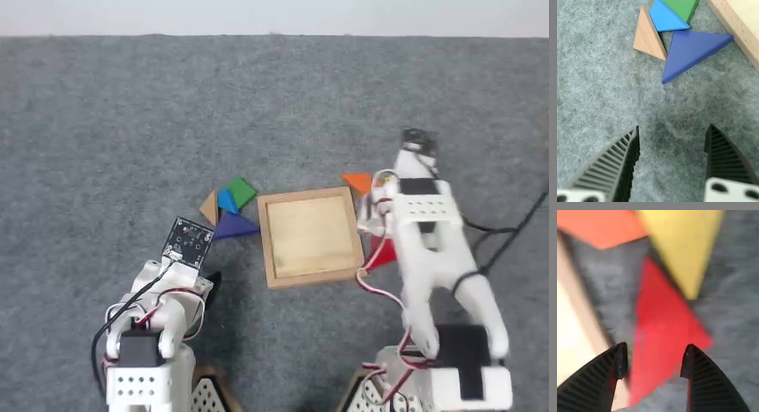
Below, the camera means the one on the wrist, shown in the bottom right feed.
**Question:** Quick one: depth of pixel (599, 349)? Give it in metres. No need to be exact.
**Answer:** Maybe 0.15 m.

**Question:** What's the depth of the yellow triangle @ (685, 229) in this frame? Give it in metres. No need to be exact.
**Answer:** The camera is 0.13 m from the yellow triangle @ (685, 229).

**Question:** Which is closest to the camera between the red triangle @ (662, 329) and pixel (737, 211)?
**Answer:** The closer one is pixel (737, 211).

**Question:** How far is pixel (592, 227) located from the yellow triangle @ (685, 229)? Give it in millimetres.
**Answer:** I'd say 54 mm.

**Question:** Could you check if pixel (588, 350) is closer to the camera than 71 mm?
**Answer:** Nope

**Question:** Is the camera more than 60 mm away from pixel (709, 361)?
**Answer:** Yep

